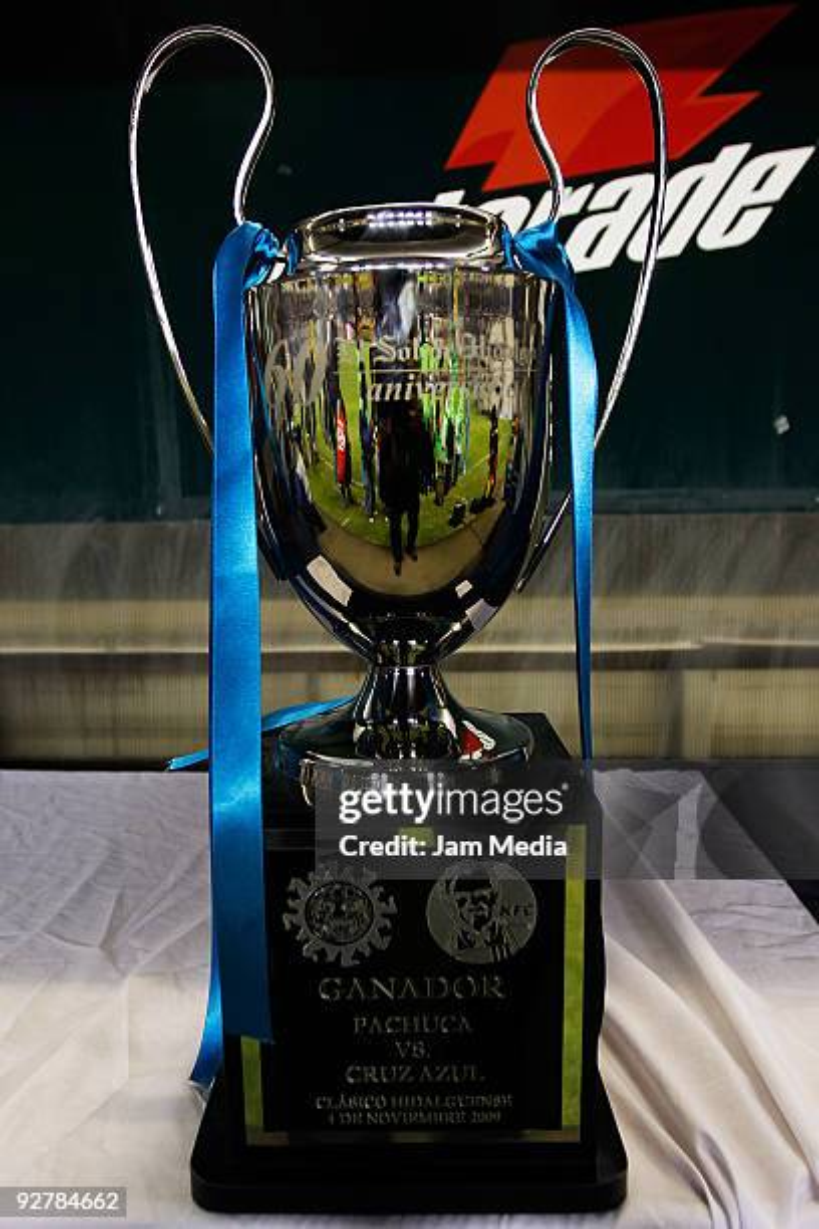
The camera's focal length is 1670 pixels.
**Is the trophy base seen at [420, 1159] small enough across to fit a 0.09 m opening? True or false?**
False

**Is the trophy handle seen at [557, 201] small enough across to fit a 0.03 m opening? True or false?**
False

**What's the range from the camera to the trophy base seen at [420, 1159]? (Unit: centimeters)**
84.4 cm

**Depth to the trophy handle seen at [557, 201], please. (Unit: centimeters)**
103.6 cm

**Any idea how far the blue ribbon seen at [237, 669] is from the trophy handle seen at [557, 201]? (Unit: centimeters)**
37.7 cm

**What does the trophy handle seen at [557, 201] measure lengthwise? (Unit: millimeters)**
346 mm

